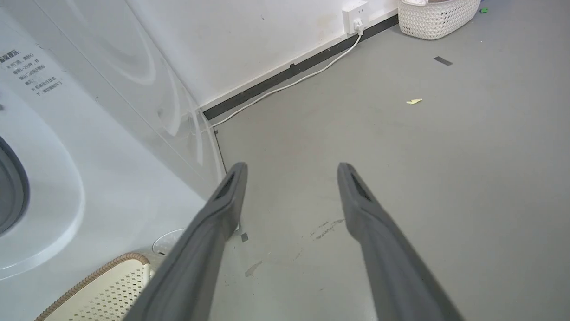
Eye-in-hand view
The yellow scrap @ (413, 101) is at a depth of sixty-six centimetres.
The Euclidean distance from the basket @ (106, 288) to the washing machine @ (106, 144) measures thirty-five centimetres.
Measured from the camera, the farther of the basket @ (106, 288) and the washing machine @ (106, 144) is the basket.
